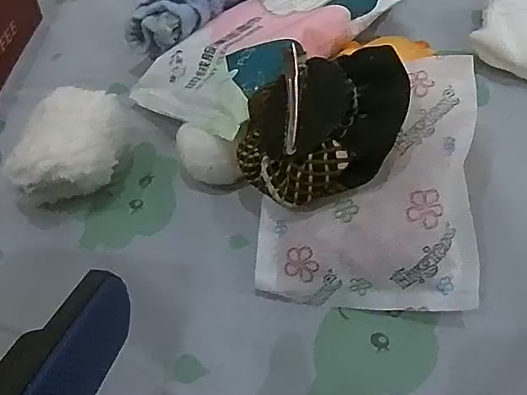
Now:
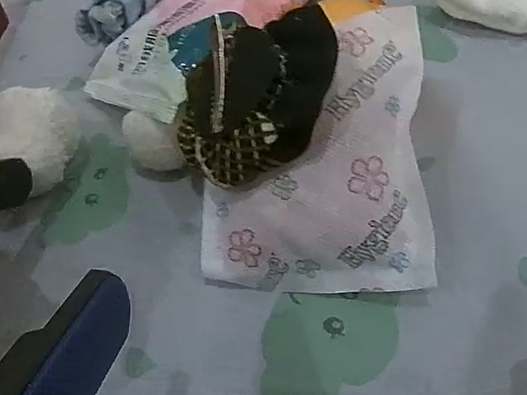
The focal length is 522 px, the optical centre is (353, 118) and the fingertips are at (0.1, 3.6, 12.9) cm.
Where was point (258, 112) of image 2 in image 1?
[333, 140]
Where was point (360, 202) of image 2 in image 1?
[416, 229]
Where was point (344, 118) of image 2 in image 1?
[406, 152]
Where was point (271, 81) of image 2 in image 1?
[345, 113]
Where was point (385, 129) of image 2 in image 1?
[441, 165]
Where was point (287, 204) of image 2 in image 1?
[347, 227]
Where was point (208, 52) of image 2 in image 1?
[277, 77]
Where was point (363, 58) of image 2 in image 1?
[425, 99]
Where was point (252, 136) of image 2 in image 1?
[325, 162]
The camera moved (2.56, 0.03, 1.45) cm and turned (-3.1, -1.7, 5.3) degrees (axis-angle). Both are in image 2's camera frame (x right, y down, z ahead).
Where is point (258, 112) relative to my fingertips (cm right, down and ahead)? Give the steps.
Match in image 1: (333, 140)
Lens distortion: small
Corrected for the turn = (333, 140) rotated by (3.1, 1.7, -5.3) degrees = (349, 113)
Parallax in x = 349 - 258 = 91 px
Pixels from centre = 349 - 353 = -4 px
Depth = (focal length × move right - pixels from centre × move ahead) / parallax = (522 × 2.56 - (-4) × 1.45) / 91 = (1336.32 - (-5.8)) / 91 = 1342.12 / 91 = 14.7 cm
Right of the camera = (x - centre x) × depth / focal length = (258 - 353) × 14.7 / 522 = -2.7 cm
Down from the camera = (y - centre y) × depth / focal length = (112 - 118) × 14.7 / 522 = -0.2 cm
From the fingertips = (right, down, depth) - fingertips = (-2.7, -0.2, 14.7) - (0.1, 3.6, 12.9) = (-2.8, -3.8, 1.8) cm
Between the fingers? no
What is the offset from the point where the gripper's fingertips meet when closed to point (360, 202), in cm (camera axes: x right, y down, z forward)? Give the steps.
Match in image 1: (416, 229)
Lens distortion: small
Corrected for the turn = (416, 229) rotated by (3.1, 1.7, -5.3) degrees = (440, 193)
Parallax in x = 440 - 360 = 80 px
Pixels from centre = 440 - 353 = 87 px
Depth = (focal length × move right - pixels from centre × move ahead) / parallax = (522 × 2.56 - 87 × 1.45) / 80 = (1336.32 - 126.15) / 80 = 1210.17 / 80 = 15.1 cm
Right of the camera = (x - centre x) × depth / focal length = (360 - 353) × 15.1 / 522 = 0.2 cm
Down from the camera = (y - centre y) × depth / focal length = (202 - 118) × 15.1 / 522 = 2.4 cm
From the fingertips = (right, down, depth) - fingertips = (0.2, 2.4, 15.1) - (0.1, 3.6, 12.9) = (0.1, -1.2, 2.2) cm
Between the fingers? no
